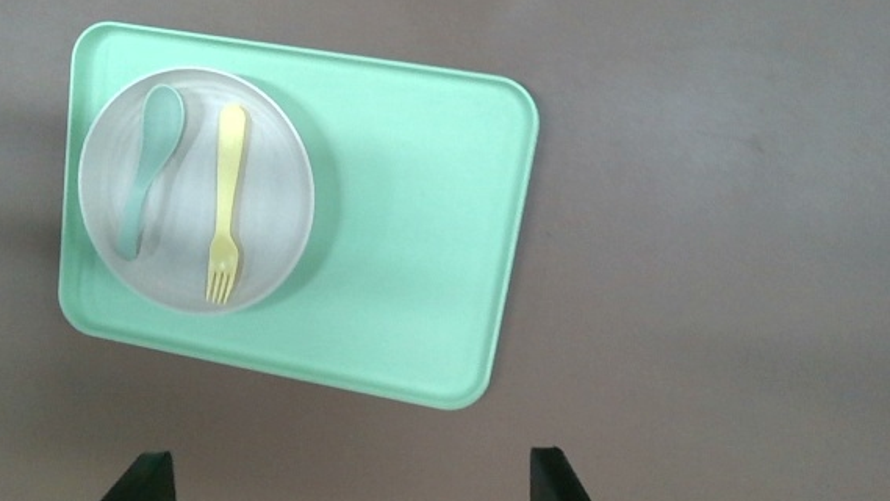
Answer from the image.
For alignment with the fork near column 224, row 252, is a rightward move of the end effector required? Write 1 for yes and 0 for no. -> 0
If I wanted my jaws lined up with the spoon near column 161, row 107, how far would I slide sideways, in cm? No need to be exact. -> 17 cm to the left.
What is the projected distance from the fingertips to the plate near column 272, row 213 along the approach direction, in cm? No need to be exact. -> 34 cm.
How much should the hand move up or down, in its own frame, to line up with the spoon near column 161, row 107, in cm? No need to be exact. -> 13 cm up.
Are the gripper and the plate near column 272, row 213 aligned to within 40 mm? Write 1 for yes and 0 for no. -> 0
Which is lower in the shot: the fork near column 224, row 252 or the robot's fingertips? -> The robot's fingertips.
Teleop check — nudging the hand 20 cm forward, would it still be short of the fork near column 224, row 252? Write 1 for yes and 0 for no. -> 1
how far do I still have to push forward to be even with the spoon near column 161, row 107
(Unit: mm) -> 334 mm.
